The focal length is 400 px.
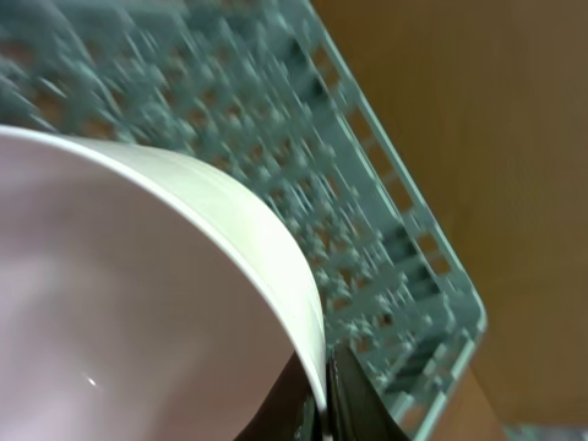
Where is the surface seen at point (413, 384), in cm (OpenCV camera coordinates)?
(11.9, 16.3, 38.7)

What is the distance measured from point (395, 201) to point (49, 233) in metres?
0.410

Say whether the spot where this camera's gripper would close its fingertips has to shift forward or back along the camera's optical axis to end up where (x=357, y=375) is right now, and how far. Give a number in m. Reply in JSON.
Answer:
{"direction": "back", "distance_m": 0.020}

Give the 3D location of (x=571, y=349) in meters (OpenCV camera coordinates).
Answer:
(0.345, 0.161, 0.468)

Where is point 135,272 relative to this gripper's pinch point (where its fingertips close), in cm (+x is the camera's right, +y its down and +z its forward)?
(-6.3, -1.6, 5.0)

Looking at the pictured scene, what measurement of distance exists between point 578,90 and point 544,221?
148 mm

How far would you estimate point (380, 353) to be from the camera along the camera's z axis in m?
0.436

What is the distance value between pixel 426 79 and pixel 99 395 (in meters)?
0.481

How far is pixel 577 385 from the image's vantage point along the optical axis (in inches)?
18.68

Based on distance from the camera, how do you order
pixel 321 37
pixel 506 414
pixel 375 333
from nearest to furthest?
pixel 375 333, pixel 321 37, pixel 506 414

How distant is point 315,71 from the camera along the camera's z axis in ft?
1.619

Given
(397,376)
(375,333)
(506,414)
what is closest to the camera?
(397,376)

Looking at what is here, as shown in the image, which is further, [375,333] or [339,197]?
[339,197]

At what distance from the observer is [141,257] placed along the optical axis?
0.464ft

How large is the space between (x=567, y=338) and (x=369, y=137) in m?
0.350

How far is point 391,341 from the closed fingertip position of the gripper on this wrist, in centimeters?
38.4

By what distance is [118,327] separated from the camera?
0.149 meters

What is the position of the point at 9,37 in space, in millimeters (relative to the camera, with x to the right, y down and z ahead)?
(-206, -133, 300)

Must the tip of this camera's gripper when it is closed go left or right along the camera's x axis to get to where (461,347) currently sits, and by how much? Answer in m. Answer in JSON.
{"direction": "right", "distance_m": 0.173}

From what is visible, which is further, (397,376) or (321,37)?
(321,37)

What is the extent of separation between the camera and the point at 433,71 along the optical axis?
1.576 feet

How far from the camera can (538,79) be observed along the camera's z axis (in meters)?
0.408

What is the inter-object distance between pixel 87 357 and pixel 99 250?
1.57 inches

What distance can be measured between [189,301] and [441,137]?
0.440 metres

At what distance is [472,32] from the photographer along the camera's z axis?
43.9 centimetres

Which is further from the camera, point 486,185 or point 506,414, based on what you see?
point 506,414

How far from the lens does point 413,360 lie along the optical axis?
1.381ft
